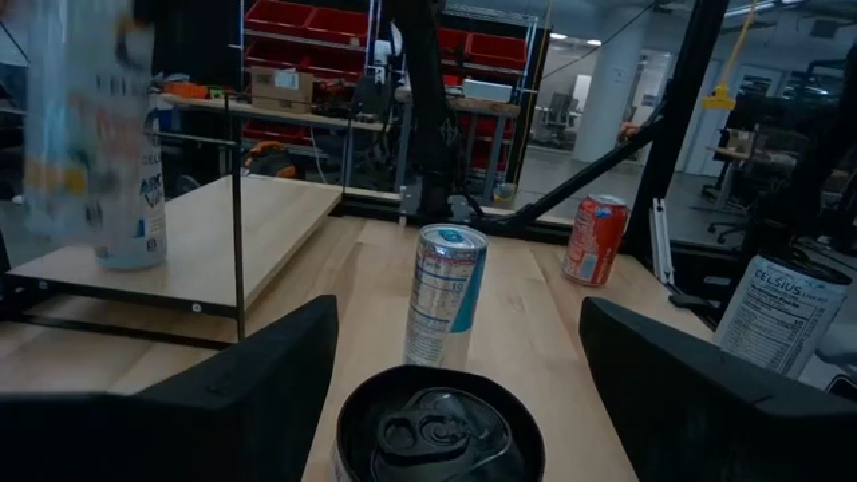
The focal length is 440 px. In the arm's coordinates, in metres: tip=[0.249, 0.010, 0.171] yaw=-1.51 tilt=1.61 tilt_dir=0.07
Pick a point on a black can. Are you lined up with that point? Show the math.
Black can: pixel (433, 426)
Where the gripper would land, going straight down: (452, 417)
Error right in the image ≈ -0.005 m
Error up in the image ≈ -0.003 m
Image right, in the arm's axes = (cos(yaw), sin(yaw)) = (cos(-1.51), sin(-1.51)) = (0.061, -0.998)
Image up, in the arm's axes = (-sin(yaw), cos(yaw)) = (0.998, 0.061)
Move = error right × image right + error up × image up = -0.005 × (0.061, -0.998) + (-0.003) × (0.998, 0.061) = (-0.003, 0.005) m
New position = tip + move = (0.249, 0.010) + (-0.003, 0.005) = (0.246, 0.015) m
Distance to move = √((-0.003)² + 0.005²) = 0.006 m
Lined up (within 0.02 m)? 0.006 < 0.02, so yes
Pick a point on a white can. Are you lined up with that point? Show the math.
White can: pixel (790, 293)
Where the gripper would land, going straight down: (452, 417)
Error right in the image ≈ 0.240 m
Error up in the image ≈ 0.169 m
Image right, in the arm's axes = (cos(yaw), sin(yaw)) = (cos(-1.51), sin(-1.51)) = (0.061, -0.998)
Image up, in the arm's axes = (-sin(yaw), cos(yaw)) = (0.998, 0.061)
Move = error right × image right + error up × image up = 0.240 × (0.061, -0.998) + 0.169 × (0.998, 0.061) = (0.183, -0.229) m
New position = tip + move = (0.249, 0.010) + (0.183, -0.229) = (0.432, -0.219) m
Distance to move = √(0.183² + (-0.229)²) = 0.293 m
Lined up (within 0.02 m)? 0.293 ≥ 0.02, so no
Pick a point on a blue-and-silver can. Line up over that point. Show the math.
Blue-and-silver can: pixel (453, 245)
Where the gripper would land, going straight down: (452, 417)
Error right in the image ≈ 0.010 m
Error up in the image ≈ 0.193 m
Image right, in the arm's axes = (cos(yaw), sin(yaw)) = (cos(-1.51), sin(-1.51)) = (0.061, -0.998)
Image up, in the arm's axes = (-sin(yaw), cos(yaw)) = (0.998, 0.061)
Move = error right × image right + error up × image up = 0.010 × (0.061, -0.998) + 0.193 × (0.998, 0.061) = (0.193, 0.002) m
New position = tip + move = (0.249, 0.010) + (0.193, 0.002) = (0.442, 0.012) m
Distance to move = √(0.193² + 0.002²) = 0.193 m
Lined up before the move (within 0.02 m)? 0.193 ≥ 0.02, so no
